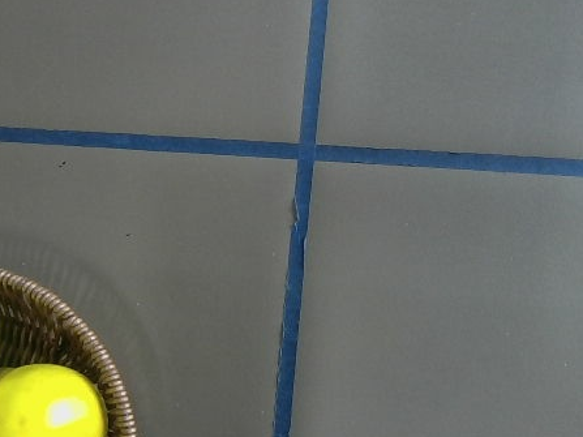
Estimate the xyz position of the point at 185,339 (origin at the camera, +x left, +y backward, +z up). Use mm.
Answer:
(65, -372, -75)

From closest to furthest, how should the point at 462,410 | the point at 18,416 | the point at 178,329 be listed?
the point at 18,416, the point at 462,410, the point at 178,329

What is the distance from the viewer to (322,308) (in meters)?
0.364

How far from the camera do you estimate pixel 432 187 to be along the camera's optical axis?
0.362m

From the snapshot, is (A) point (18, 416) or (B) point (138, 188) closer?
(A) point (18, 416)

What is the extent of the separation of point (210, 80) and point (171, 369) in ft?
0.603

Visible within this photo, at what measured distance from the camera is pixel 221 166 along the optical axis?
379 mm

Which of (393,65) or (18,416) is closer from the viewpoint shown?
(18,416)

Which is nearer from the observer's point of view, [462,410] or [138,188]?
[462,410]

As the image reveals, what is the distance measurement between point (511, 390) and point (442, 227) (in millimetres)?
101

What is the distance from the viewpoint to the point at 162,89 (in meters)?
0.388

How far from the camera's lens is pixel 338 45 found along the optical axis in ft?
1.234

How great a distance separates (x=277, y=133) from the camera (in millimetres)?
376

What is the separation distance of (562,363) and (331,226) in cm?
15.3

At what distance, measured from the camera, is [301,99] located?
1.234 ft

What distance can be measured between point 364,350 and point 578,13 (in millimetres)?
237

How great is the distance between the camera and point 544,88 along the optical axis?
0.358 m

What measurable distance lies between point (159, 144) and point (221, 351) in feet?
0.448

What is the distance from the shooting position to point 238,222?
1.229 ft

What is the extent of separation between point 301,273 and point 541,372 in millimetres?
149

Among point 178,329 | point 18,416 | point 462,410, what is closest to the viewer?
point 18,416

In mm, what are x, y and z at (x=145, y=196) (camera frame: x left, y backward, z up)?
(93, -383, 14)

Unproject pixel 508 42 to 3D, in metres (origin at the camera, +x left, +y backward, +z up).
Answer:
(-0.130, -0.363, 0.106)
